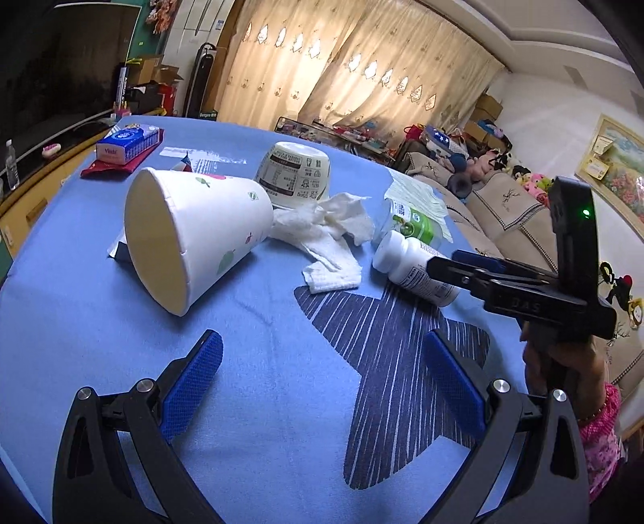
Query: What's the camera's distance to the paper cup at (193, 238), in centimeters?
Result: 10.5 centimeters
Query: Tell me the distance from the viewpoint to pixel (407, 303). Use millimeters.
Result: 217 millimeters
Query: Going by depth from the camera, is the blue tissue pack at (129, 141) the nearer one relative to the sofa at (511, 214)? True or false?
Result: True
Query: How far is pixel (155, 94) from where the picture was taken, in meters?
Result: 1.226 meters
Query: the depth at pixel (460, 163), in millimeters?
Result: 1945 millimeters
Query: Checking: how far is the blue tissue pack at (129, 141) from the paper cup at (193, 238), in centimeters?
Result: 21.6 centimeters
